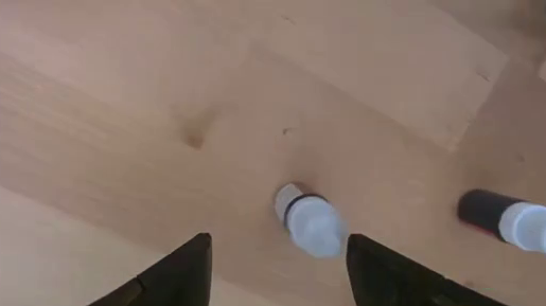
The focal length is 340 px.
Gripper pointing at the dark bottle at pixel x=521, y=220 with under 4.5 centimetres of offset from its axis? Format: JSON
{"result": false}

Lateral shift needed to align the end effector with the pale-capped bottle at pixel x=307, y=220, in cm? Format: JSON Positive means right.
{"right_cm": 0.7}

From the hand camera, give the pale-capped bottle at pixel x=307, y=220's vertical offset from the gripper centerline. Answer in cm. Format: JSON Use signs: + is down.
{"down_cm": -0.7}

